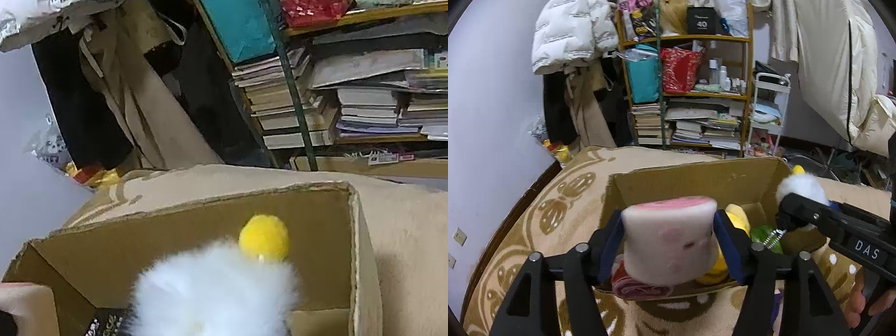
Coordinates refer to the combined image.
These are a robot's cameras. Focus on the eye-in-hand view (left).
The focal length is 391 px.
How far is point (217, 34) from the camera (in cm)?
89.2
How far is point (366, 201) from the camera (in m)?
0.320
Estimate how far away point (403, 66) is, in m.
0.757
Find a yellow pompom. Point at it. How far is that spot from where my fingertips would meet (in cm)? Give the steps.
Where the fingertips would meet: pixel (205, 323), depth ≈ 12.9 cm
Yellow pompom: pixel (264, 237), depth ≈ 12.9 cm
Ahead = object depth - fingertip depth = 12.9 - 12.9 = 0.0 cm
Right of the fingertips ≈ 2.0 cm
Down from the fingertips ≈ -2.9 cm
Straight-line distance = √(ahead² + right² + down²) = √(0.0² + 2.0² + (-2.9)²) = 3.5 cm
